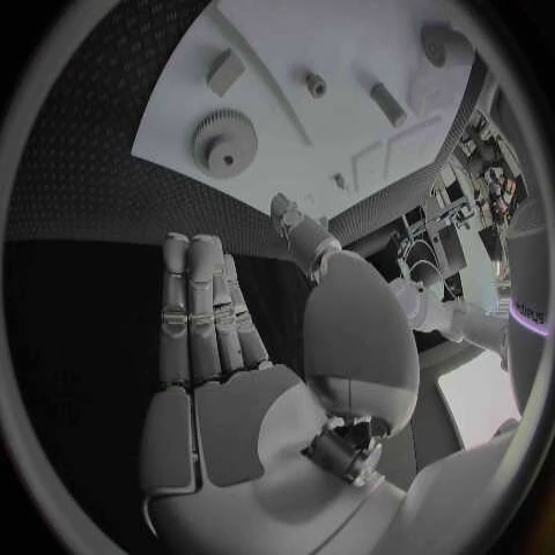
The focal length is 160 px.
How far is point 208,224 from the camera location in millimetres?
237

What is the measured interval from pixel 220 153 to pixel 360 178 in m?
0.241

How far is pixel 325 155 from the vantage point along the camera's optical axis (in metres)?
0.173

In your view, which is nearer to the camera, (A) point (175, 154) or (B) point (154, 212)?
(A) point (175, 154)

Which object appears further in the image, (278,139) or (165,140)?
(278,139)

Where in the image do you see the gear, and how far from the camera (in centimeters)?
(224, 141), 10.4 centimeters

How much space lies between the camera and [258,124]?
0.116 m

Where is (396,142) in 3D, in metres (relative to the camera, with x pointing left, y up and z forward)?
(-0.188, 0.165, 0.161)

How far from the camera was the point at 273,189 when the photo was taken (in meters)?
0.212

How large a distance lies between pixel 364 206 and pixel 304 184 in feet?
0.825

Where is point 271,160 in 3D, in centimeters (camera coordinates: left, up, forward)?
(0.3, 10.8, 16.1)

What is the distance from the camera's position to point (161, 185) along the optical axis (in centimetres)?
13.5

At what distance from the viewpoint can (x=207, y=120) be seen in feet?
0.309

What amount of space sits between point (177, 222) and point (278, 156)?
6.28 inches

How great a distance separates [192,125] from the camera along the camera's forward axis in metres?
0.095

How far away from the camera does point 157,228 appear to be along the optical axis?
188 millimetres

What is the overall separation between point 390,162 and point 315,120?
7.84 inches
